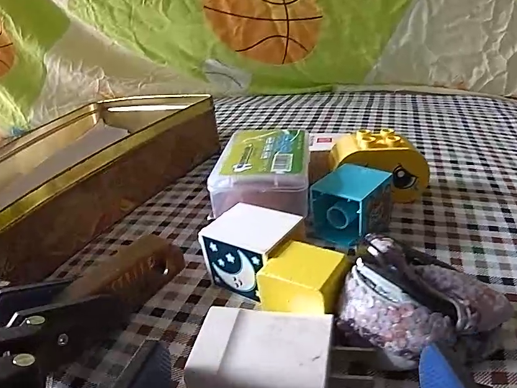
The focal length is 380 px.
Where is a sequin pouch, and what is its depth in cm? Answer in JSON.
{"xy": [408, 313], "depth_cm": 12.0}
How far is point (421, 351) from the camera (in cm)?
12.0
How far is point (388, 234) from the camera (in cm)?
20.9
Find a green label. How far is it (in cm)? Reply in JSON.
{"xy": [262, 170], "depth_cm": 19.0}
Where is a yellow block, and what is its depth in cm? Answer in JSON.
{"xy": [299, 279], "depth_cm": 14.0}
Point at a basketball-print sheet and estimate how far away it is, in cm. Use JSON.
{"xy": [259, 2], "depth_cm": 41.4}
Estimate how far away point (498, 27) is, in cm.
38.5
